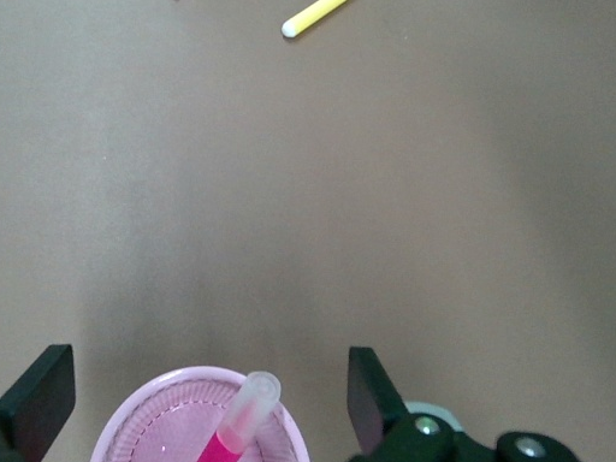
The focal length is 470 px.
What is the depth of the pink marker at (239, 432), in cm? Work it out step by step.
Real size ≈ 1.5 cm
Endpoints: (221, 421), (252, 441)
Apparent size = √((252 − 221)² + (441 − 421)²) = 37 px
Distance from the camera = focal length × real size ÷ apparent size = 470 × 1.5 ÷ 37 = 19.1 cm
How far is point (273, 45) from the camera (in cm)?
44.0
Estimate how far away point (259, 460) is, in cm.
27.0
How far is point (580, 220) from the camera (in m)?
0.38
